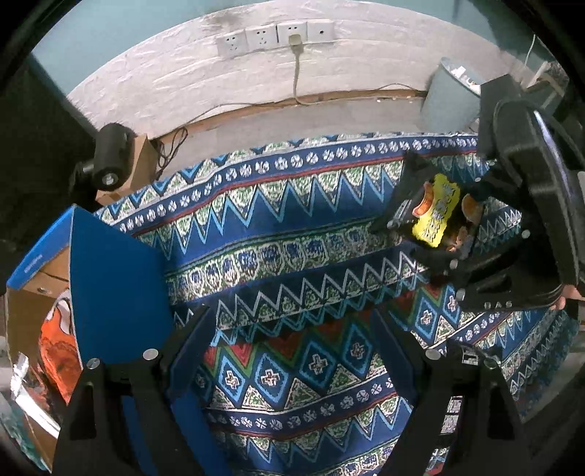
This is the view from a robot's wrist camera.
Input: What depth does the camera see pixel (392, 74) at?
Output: About 59.2 cm from the camera.
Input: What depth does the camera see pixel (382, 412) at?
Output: About 14.2 cm from the camera.
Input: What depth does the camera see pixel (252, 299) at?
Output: About 15.7 cm from the camera.
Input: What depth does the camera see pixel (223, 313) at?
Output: About 16.4 cm from the camera.
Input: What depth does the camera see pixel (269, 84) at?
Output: About 59.6 cm from the camera.
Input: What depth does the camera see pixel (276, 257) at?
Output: About 17.0 cm from the camera.
